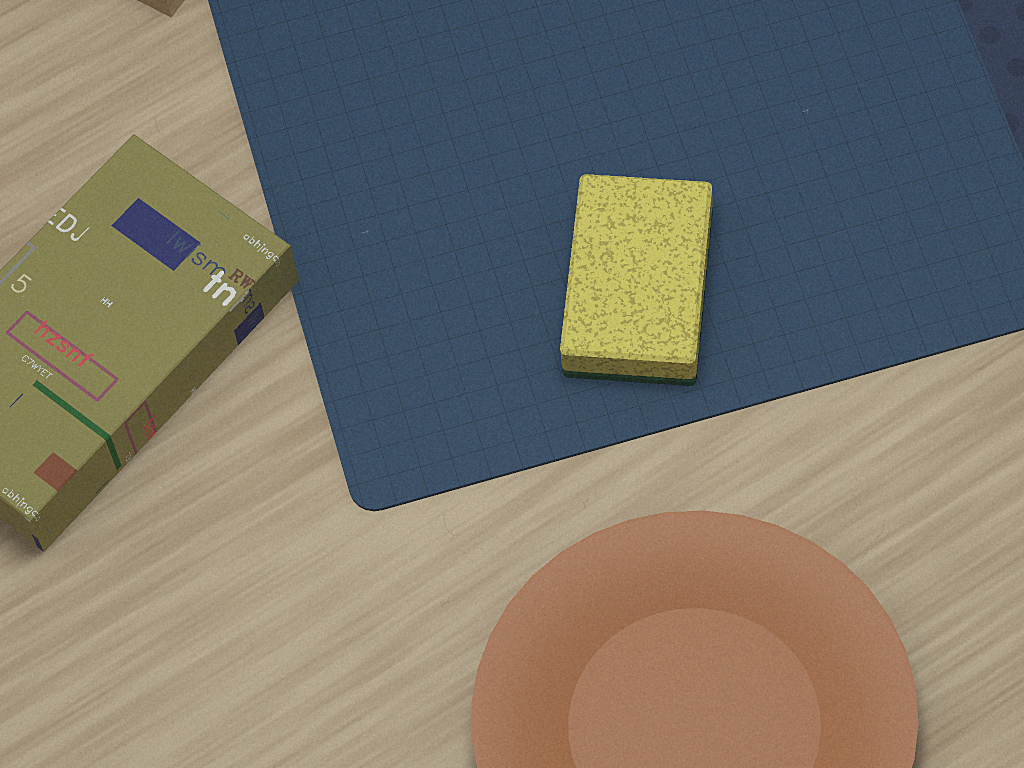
| 3D dist the sponge at x=637, y=280 to the box at x=119, y=327 | 0.24 m |
| depth reading for the box at x=119, y=327 | 1.62 m |
| viewer distance to the sponge at x=637, y=280 | 1.62 m |
| the point at x=857, y=633 observed depth | 1.55 m |
| the point at x=886, y=606 z distance from camera | 1.57 m |
| the point at x=790, y=600 camera distance | 1.57 m |
| range the point at x=437, y=730 to the point at x=702, y=365 | 0.22 m |
